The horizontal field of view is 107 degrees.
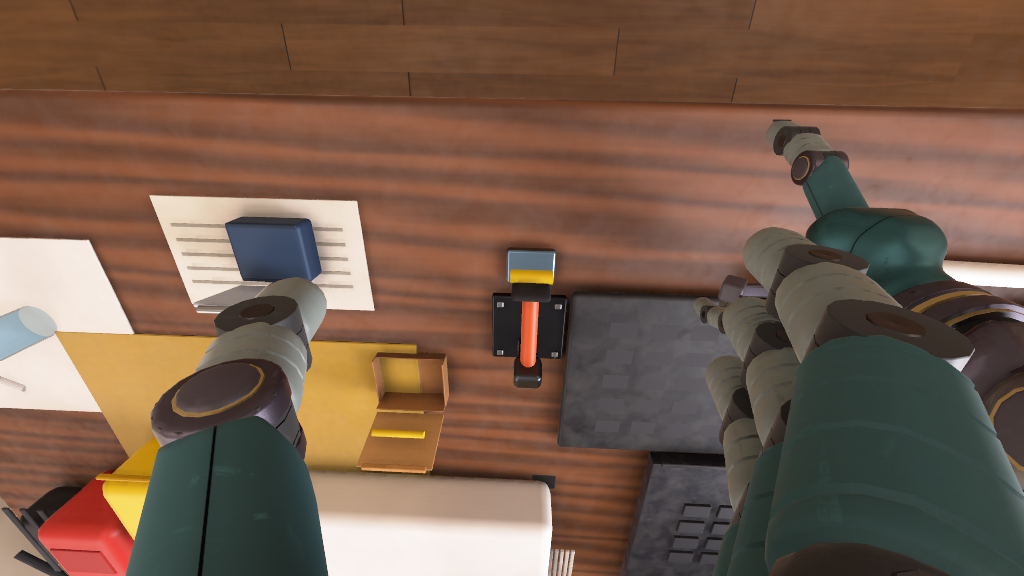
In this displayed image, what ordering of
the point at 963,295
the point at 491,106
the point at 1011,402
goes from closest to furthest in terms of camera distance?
the point at 1011,402 → the point at 963,295 → the point at 491,106

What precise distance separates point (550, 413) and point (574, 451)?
0.12 metres

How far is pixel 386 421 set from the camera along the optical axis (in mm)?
725

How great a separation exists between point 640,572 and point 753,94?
1372 mm

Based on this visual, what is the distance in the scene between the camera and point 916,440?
0.06 meters

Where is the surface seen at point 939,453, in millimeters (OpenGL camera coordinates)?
(67, -26, -60)

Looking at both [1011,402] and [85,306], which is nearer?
[1011,402]

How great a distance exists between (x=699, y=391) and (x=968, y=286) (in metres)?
0.50

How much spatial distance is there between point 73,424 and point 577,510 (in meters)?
1.17

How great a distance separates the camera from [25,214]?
2.132ft

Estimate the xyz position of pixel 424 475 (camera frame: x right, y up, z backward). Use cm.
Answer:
(-20.0, -42.9, -88.1)

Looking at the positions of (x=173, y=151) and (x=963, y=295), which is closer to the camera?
(x=963, y=295)

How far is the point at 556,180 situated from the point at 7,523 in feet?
7.79

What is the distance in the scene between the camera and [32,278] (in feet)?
2.29

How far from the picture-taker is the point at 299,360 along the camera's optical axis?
0.504 feet

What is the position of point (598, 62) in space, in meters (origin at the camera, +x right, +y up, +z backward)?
(0.260, 0.678, -1.158)

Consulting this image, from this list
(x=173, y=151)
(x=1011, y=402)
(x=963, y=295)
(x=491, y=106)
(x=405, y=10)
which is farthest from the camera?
(x=405, y=10)

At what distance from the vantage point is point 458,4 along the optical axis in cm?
111.0

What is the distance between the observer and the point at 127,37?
1182 millimetres

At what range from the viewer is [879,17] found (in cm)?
108.2

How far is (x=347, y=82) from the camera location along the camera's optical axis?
1211 mm

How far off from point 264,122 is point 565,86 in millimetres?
900

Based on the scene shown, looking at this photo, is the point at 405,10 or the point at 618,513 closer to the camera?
the point at 618,513
